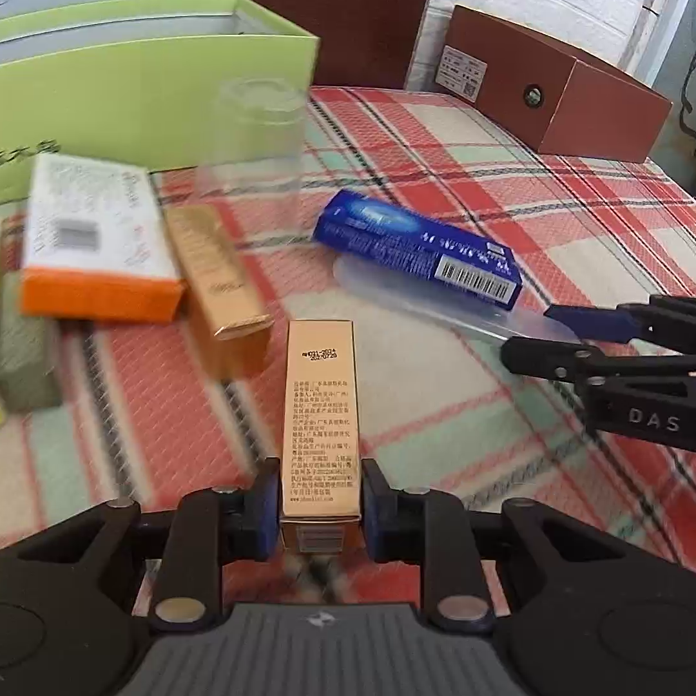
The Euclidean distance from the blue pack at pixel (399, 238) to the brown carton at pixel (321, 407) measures 12.0 centimetres.
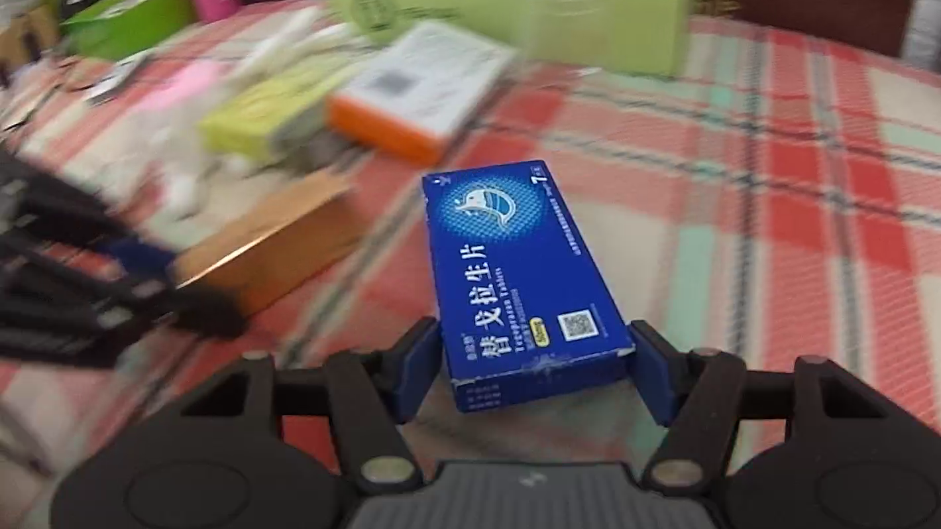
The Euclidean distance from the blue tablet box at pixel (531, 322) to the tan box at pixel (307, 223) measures 11.1 centimetres.
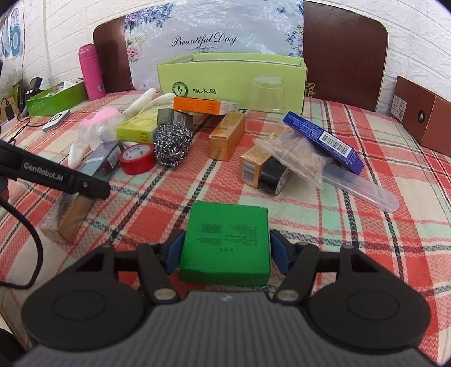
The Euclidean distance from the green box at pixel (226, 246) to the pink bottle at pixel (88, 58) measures 69.9 centimetres.
